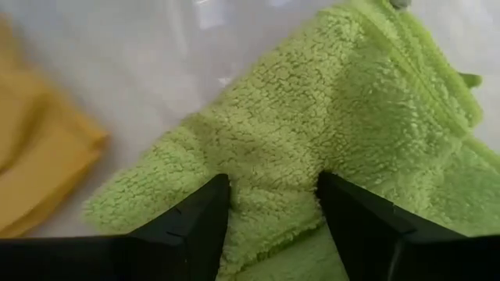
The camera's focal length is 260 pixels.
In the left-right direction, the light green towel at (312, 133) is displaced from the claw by 0.014 meters to the right.
